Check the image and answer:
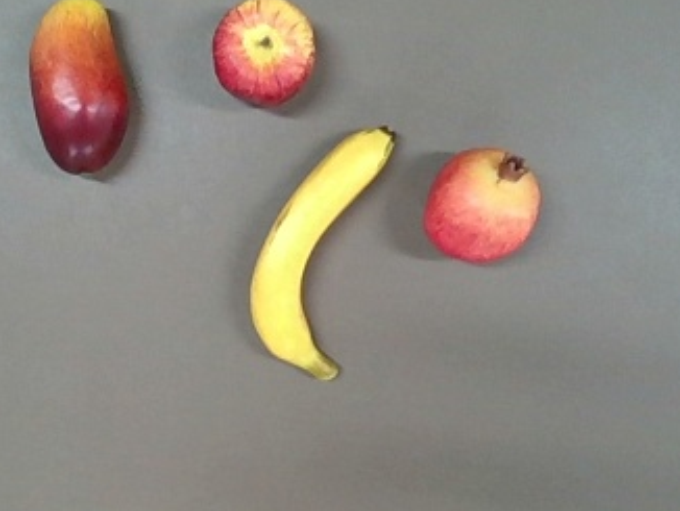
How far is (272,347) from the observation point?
1.989ft

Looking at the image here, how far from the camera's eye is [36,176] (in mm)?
614

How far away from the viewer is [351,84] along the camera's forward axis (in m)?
0.62

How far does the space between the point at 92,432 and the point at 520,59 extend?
1.427 feet

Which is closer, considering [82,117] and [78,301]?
[82,117]

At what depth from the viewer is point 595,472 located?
0.65 meters

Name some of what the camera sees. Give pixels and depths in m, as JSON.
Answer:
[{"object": "apple", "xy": [265, 49], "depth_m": 0.554}, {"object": "banana", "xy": [288, 255], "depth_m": 0.590}, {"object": "crowned red fruit", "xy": [484, 205], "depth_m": 0.560}, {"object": "mango-like fruit", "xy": [80, 82], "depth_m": 0.557}]

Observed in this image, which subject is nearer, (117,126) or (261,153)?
(117,126)

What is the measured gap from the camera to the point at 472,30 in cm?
62.4

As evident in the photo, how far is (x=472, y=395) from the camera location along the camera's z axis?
25.33 inches

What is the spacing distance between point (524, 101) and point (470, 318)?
164 mm

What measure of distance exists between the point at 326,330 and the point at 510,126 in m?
0.20

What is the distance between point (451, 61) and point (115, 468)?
0.41 metres

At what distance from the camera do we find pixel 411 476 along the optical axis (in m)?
0.65

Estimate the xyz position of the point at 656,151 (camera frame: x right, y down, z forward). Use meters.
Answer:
(0.230, -0.074, 0.637)

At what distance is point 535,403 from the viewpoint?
0.65 meters

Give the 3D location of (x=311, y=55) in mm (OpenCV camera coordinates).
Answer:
(-21, -133, 568)
